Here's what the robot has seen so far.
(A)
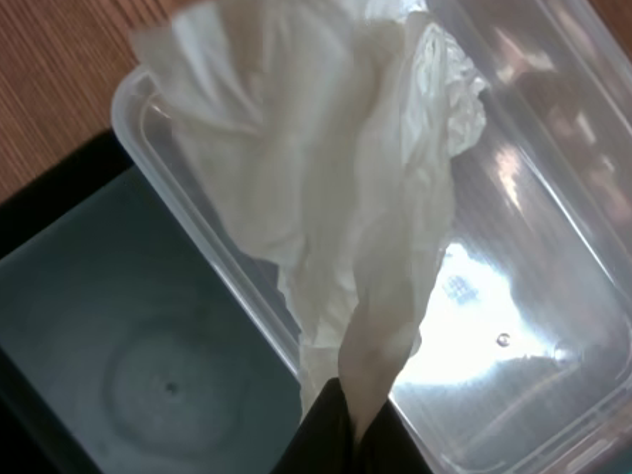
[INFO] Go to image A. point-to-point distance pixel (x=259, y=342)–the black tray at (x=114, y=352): 3.5 in
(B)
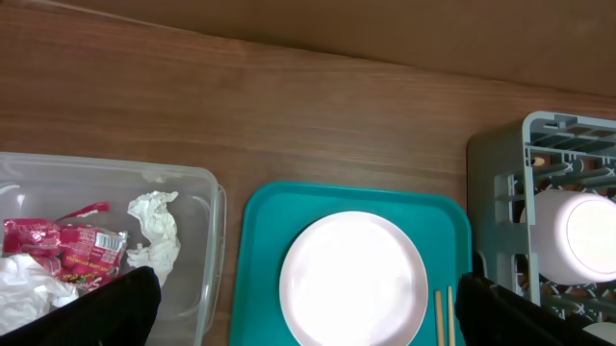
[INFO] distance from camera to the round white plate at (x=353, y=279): 15.9 in
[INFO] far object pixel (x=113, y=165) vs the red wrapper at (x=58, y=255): The red wrapper at (x=58, y=255)
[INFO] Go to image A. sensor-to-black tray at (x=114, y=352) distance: 11.5 in
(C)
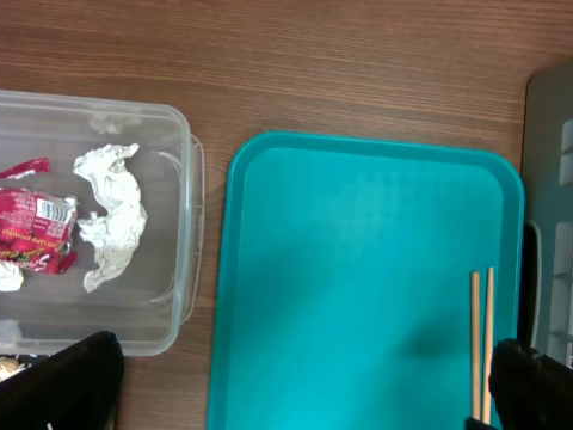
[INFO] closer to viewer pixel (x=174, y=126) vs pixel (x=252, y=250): Pixel (x=174, y=126)
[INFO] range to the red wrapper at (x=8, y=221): 14.3 in
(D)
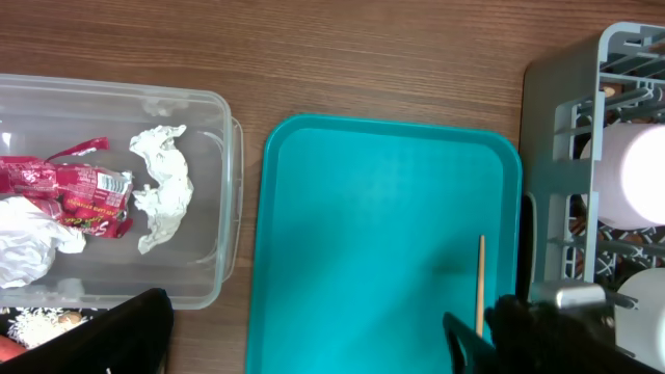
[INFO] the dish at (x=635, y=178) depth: 12.8 in
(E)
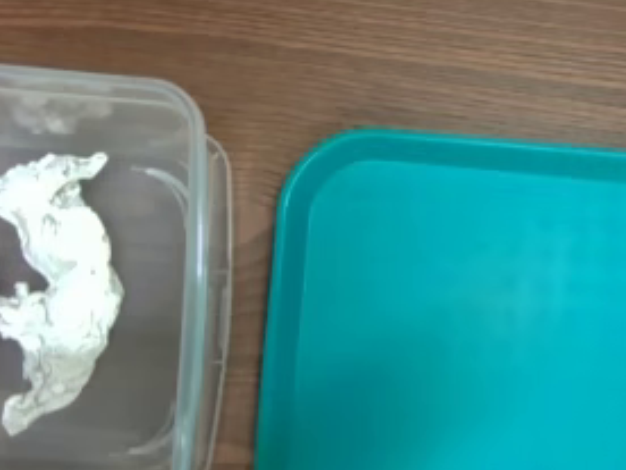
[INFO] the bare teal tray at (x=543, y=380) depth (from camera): 15.0 in
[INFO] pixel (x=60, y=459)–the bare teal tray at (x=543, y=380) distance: 10.0 in
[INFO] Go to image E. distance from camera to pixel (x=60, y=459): 15.5 in
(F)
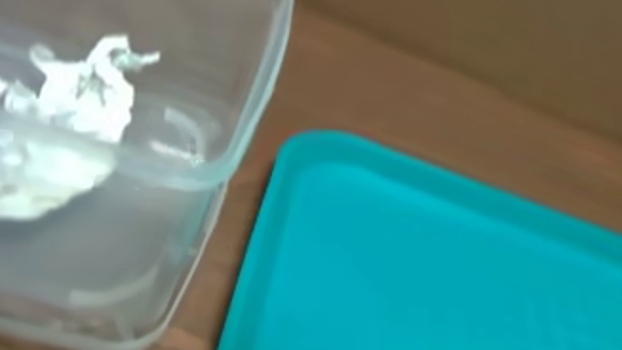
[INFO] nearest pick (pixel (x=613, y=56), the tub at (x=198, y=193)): The tub at (x=198, y=193)
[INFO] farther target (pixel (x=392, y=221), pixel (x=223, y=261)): Pixel (x=392, y=221)
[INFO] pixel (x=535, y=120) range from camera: 22.3 in
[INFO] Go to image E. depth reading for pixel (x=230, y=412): 15.4 in
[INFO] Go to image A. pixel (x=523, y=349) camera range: 11.2 in
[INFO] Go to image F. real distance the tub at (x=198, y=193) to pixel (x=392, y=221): 7.9 in
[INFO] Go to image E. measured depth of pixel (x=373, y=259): 15.5 in
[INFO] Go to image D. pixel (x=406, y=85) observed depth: 16.1 in
